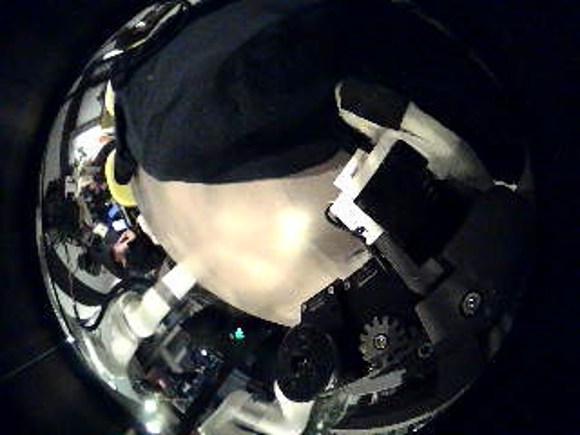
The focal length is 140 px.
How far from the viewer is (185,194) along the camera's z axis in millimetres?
147

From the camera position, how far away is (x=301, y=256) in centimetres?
11.8

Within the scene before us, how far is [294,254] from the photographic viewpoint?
120mm

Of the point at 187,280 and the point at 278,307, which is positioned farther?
the point at 187,280

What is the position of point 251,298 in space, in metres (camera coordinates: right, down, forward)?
(-0.058, 0.140, 0.202)

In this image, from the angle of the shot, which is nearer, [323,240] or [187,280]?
[323,240]

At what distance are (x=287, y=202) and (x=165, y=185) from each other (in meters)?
0.196

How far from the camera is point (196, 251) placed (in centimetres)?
20.4

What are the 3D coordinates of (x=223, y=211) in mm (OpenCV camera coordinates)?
(-62, -3, 130)

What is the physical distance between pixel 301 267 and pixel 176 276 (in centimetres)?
46.6

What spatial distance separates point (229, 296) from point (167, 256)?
1387 millimetres

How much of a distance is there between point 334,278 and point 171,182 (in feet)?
0.755

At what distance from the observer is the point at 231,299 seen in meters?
0.251

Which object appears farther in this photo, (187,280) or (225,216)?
(187,280)

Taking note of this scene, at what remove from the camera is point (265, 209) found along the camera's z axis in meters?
0.110

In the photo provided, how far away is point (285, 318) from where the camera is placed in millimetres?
194

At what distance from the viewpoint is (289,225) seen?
0.108 m

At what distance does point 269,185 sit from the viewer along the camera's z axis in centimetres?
9.9

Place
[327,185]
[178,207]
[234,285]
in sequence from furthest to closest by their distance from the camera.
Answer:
[234,285]
[178,207]
[327,185]

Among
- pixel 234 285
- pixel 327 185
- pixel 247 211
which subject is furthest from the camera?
pixel 234 285

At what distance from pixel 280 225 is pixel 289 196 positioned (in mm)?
27

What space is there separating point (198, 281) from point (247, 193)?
0.331 m

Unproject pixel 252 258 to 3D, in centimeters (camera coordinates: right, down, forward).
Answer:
(-3.6, 4.9, 14.6)
